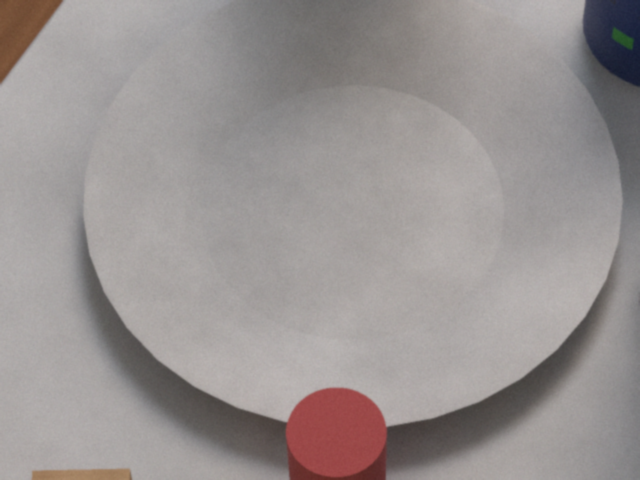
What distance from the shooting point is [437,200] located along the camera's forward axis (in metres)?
0.85

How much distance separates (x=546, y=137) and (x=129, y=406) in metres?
0.19

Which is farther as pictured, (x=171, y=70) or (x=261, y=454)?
(x=171, y=70)

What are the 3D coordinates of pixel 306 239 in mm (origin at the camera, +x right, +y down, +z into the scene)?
(-5, 0, 845)

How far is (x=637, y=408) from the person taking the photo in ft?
2.65

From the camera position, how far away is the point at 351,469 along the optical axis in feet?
2.38

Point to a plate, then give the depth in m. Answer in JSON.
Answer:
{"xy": [352, 203], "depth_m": 0.853}

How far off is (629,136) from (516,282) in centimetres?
8.7

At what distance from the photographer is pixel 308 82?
2.896 feet

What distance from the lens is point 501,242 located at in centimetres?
84.2

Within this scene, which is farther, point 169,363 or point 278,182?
point 278,182

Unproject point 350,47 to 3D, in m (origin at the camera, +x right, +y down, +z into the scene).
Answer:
(0.012, -0.077, 0.886)

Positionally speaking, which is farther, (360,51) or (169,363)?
(360,51)

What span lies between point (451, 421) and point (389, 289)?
5.8 cm

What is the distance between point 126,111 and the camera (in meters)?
0.86

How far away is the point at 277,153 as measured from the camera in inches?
34.10

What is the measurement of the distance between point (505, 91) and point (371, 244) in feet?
0.28

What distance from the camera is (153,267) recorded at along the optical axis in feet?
2.72
